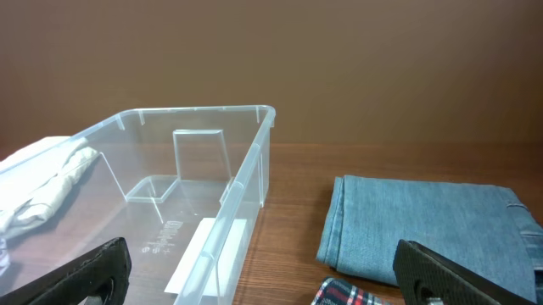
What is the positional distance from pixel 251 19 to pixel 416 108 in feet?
1.223

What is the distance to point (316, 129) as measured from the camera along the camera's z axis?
0.614 metres

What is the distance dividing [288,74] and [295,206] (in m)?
0.280

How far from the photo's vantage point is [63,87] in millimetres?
665

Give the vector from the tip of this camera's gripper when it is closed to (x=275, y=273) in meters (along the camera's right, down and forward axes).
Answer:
(0.007, 0.104, 0.219)

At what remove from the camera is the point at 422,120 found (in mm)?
569

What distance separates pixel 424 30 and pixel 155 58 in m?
0.535

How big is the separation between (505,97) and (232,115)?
0.520 metres

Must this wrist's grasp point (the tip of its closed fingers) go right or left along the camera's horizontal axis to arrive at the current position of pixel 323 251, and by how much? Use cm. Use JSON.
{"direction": "right", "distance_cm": 5.9}

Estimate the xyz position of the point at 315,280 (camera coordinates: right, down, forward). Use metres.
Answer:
(0.051, 0.141, 0.301)

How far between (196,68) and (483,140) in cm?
62.1

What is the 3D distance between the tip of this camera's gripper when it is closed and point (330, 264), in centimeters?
22.1

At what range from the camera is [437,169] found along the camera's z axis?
0.487 meters

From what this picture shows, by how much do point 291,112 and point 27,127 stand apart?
2.362ft

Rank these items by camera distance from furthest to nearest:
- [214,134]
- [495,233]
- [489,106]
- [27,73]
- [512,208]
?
[27,73]
[489,106]
[214,134]
[512,208]
[495,233]

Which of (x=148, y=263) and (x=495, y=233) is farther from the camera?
(x=148, y=263)

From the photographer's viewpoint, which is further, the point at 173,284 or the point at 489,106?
the point at 489,106

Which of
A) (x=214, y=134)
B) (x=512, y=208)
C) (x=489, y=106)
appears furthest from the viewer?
(x=489, y=106)

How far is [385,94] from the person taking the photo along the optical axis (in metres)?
0.554

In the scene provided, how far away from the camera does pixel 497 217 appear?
29.8 centimetres

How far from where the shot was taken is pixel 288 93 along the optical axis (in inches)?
23.03

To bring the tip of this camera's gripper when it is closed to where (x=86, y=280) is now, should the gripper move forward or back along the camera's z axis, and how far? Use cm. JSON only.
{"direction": "back", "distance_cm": 2.4}

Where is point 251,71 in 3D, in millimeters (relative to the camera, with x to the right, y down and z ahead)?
(-36, -167, 574)

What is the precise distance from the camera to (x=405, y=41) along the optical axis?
50.2 cm

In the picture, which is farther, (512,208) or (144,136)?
(144,136)

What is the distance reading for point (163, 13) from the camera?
545 millimetres

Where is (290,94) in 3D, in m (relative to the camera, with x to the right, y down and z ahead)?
(0.046, -0.121, 0.585)
